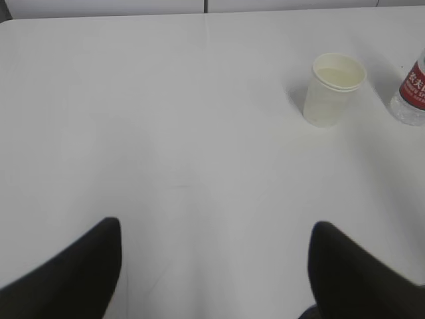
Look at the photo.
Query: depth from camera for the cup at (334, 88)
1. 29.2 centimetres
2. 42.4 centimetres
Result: 2
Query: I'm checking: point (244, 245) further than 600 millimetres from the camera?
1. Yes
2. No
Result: 2
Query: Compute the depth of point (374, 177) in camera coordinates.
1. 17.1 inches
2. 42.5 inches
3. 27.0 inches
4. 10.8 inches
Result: 1
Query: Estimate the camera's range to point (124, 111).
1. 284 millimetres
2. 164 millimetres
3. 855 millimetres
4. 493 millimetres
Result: 4
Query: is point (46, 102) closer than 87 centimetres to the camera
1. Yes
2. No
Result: 1
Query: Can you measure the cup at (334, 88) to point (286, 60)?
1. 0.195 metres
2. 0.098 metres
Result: 1
